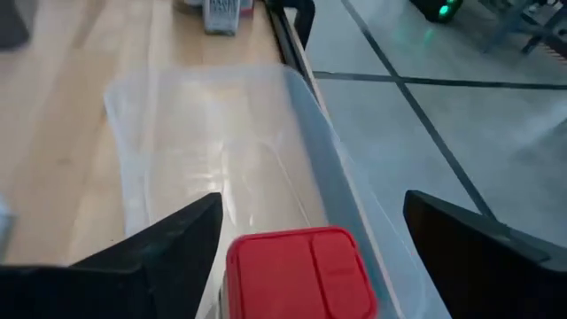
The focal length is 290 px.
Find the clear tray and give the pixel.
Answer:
[196,151]

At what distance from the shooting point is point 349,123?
156.9cm

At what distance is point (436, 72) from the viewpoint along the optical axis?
84.52 inches

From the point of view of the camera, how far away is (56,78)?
0.924ft

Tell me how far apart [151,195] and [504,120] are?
7.749 feet

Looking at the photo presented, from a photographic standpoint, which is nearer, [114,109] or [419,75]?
[114,109]

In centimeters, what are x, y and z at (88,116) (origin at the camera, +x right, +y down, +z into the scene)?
(-17.9, -4.0, 26.3)

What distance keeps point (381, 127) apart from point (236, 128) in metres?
1.449

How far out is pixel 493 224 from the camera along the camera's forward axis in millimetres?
77

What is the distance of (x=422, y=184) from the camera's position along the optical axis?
141.2 cm

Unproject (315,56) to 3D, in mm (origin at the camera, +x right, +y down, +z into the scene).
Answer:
(208, -685, 1914)

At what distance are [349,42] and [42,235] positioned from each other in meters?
2.244

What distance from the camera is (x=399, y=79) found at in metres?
1.964

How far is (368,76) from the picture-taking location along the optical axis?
1899 millimetres

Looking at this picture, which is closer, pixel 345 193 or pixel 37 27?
pixel 345 193

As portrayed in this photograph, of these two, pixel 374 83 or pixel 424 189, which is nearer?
pixel 424 189

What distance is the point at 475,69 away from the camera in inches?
91.14

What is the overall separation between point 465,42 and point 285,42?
2.894 m
